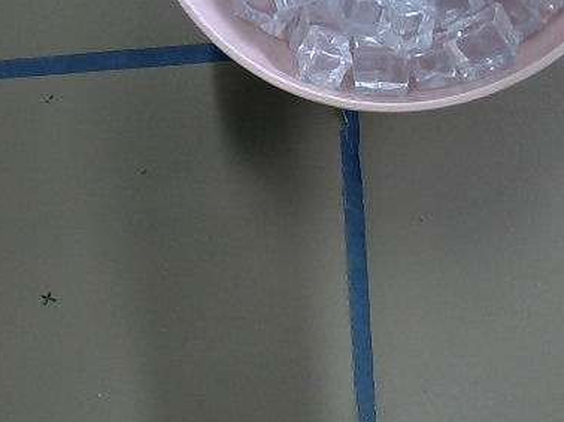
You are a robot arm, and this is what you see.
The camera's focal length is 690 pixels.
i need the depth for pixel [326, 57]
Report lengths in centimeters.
29.8 centimeters
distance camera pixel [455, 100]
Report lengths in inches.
10.0 inches
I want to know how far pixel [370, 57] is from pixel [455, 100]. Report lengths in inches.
2.2 inches
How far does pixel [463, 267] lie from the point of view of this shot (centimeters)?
34.9 centimeters
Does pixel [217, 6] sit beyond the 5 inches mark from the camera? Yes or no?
yes
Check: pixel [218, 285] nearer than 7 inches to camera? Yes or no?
no
